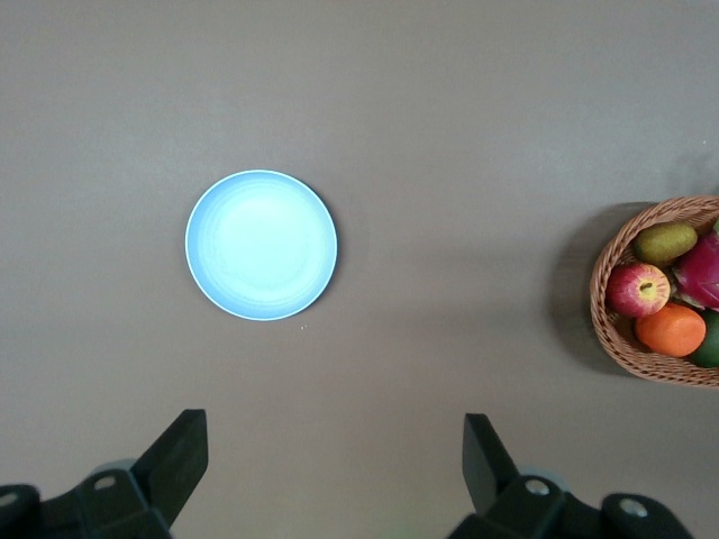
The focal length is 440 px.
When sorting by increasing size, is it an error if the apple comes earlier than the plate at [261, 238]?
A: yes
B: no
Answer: B
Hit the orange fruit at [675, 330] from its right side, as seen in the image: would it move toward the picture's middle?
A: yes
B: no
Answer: A
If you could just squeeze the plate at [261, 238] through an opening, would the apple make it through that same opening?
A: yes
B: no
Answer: A
